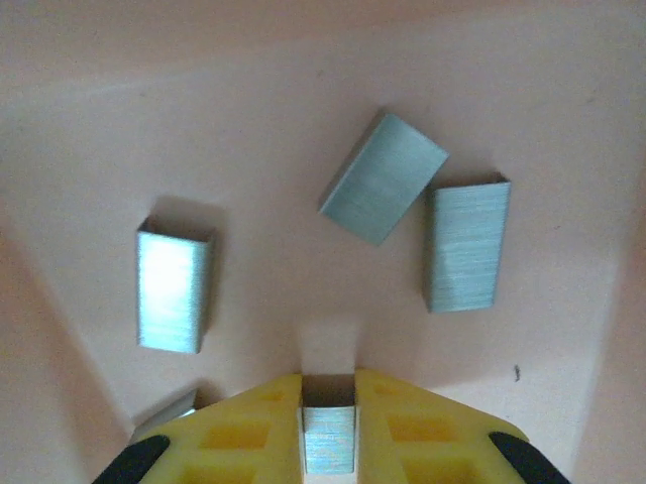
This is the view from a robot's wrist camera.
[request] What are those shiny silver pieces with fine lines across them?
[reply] They are small silver metal pieces that look like strips of staples.
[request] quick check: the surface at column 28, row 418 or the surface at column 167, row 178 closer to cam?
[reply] the surface at column 167, row 178
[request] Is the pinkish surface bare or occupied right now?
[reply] Occupied
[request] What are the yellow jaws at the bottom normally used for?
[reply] They are used for gripping and picking up objects.
